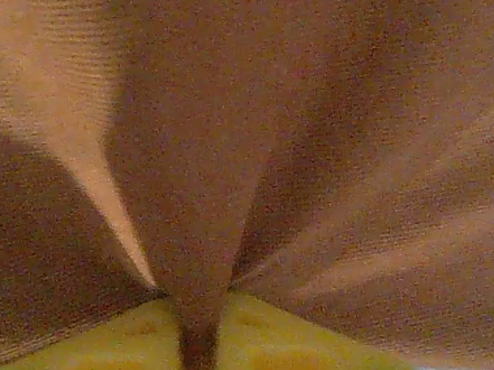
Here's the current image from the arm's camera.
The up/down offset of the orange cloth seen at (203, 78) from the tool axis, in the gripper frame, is 4.4 centimetres up.
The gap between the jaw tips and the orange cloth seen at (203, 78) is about 4.5 centimetres.
